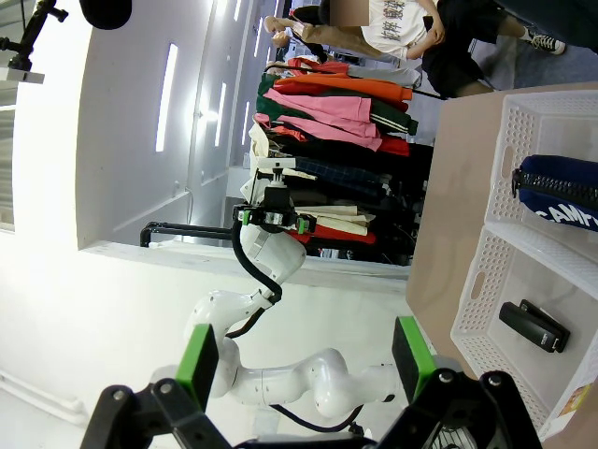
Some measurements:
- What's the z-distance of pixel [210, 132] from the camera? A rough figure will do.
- I'd say 433 centimetres.
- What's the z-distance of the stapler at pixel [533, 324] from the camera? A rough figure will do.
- I'd say 37 centimetres.
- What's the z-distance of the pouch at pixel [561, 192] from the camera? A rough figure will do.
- I'd say 30 centimetres.
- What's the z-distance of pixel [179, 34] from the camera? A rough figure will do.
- I'd say 276 centimetres.
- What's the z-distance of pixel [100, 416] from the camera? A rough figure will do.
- I'd say 8 centimetres.
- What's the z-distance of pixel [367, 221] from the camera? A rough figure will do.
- I'd say 201 centimetres.
